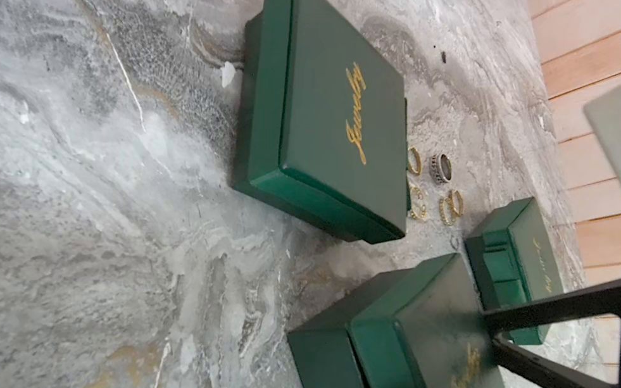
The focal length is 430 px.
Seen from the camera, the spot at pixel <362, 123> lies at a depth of 19 cm.
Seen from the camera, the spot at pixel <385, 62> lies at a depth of 22 cm.
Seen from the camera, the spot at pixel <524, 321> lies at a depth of 20 cm.
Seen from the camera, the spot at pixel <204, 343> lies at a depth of 15 cm.
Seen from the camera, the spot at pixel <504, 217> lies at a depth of 34 cm.
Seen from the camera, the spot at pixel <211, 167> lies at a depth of 17 cm.
